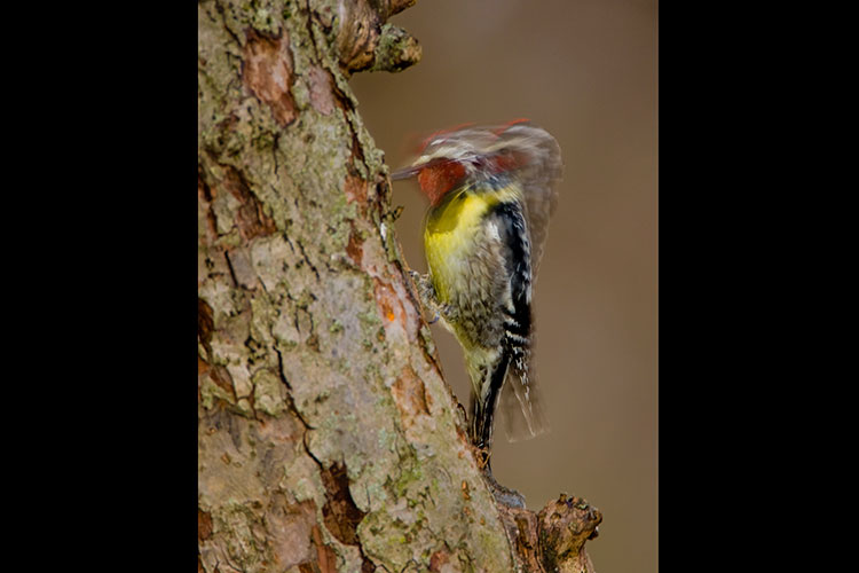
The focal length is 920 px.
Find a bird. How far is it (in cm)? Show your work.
Location: (490, 260)
Edge pixels: (480, 126), (490, 473)
Apparent size = sqrt((490 - 480)^2 + (473 - 126)^2) = 347 px
Physical size ≈ 19.0 cm
Depth = focal length * physical size / apparent size = 920 * 19.0 / 347 = 50.4 cm
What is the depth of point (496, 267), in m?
0.505
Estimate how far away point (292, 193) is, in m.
0.324
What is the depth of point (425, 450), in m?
0.339
